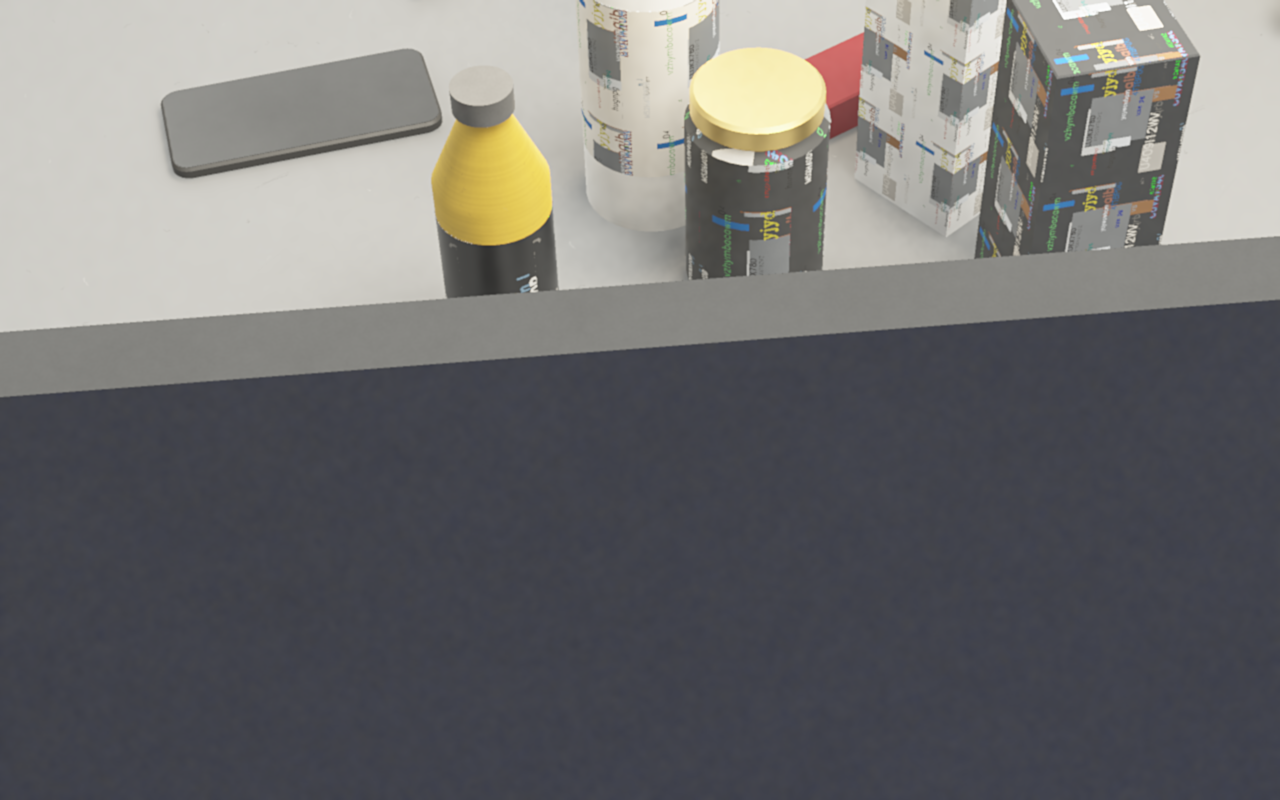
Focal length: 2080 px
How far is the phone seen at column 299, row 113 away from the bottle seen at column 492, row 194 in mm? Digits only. 293
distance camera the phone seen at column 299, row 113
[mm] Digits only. 1232
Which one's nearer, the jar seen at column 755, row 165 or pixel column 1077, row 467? pixel column 1077, row 467
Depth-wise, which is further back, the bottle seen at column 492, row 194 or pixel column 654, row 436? bottle seen at column 492, row 194
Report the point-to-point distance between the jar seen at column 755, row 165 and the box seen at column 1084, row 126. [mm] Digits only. 165
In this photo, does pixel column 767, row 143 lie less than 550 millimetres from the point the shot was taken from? no
